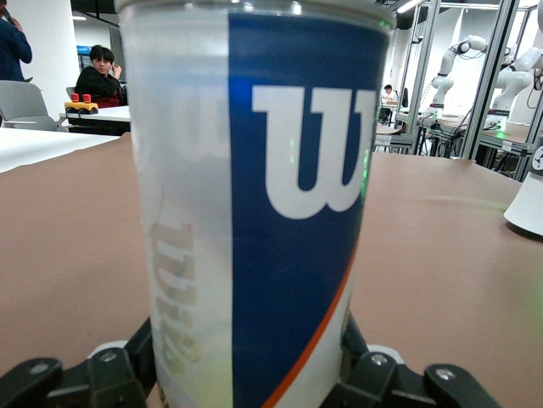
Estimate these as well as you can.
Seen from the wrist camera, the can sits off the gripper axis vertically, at 7.1 cm up.
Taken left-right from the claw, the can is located 0.6 cm to the right.
